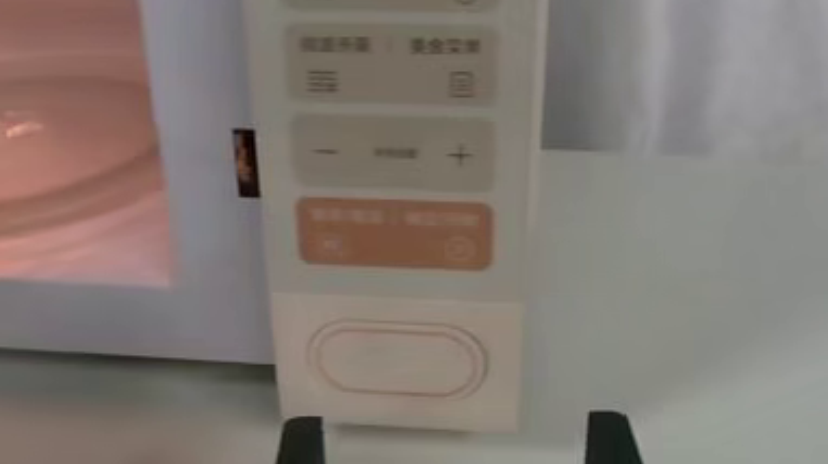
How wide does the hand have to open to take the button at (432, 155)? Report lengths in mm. 21 mm.
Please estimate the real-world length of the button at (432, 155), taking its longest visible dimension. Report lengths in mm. 57 mm.
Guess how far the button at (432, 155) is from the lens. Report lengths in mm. 244 mm.
